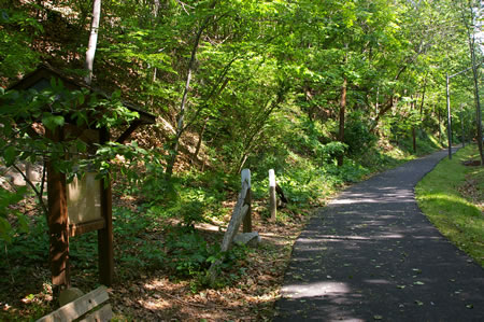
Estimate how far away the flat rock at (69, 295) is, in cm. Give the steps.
Edges: (59, 304), (83, 292)
Real size ~ 24.7 cm
Apparent size = sqrt((83 - 59)**2 + (304 - 292)**2) = 27 px
Focal length ~ 370 px
Depth = focal length * real size / apparent size = 370 * 24.7 / 27 = 338.5 cm
